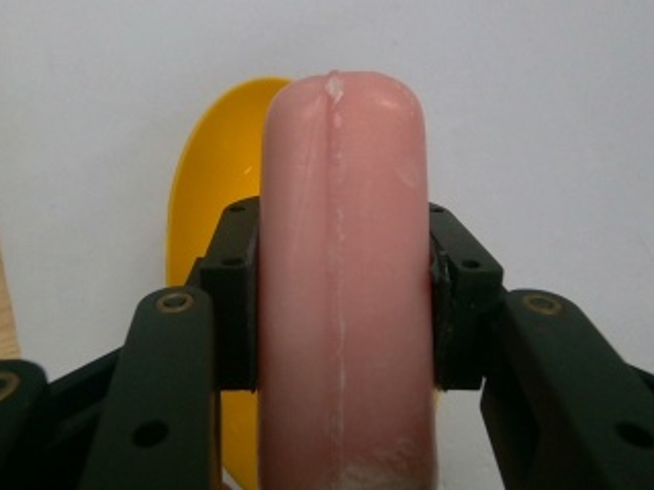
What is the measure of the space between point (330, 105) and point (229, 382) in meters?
0.057

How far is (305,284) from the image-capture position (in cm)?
7.9

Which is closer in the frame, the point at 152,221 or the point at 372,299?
the point at 372,299

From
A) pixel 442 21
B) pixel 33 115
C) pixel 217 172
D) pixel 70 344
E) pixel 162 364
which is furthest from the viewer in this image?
pixel 442 21

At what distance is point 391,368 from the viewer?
0.077m

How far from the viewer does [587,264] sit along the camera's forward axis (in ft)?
0.611

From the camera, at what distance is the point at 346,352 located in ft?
0.252

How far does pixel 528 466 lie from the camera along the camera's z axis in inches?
2.70

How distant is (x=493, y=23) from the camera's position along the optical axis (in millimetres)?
219

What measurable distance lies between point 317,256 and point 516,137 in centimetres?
15.7

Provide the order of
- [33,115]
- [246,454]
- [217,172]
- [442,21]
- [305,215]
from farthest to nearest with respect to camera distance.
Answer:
[442,21] → [33,115] → [217,172] → [246,454] → [305,215]

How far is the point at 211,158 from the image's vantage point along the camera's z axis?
13.7 centimetres

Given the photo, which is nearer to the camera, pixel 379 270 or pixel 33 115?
pixel 379 270

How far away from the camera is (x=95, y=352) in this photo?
0.544ft

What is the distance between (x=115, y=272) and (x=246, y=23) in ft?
0.435

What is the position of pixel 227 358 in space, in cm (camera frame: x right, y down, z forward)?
(-1.9, 2.2, 8.3)

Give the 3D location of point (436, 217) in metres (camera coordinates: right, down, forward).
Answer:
(0.024, -0.006, 0.101)

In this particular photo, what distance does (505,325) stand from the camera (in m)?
0.075

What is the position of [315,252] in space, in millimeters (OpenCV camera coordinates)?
(-2, 1, 80)

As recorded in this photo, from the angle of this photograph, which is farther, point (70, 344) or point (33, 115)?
point (33, 115)

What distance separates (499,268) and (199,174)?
0.092 m

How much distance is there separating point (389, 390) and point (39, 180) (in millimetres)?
181
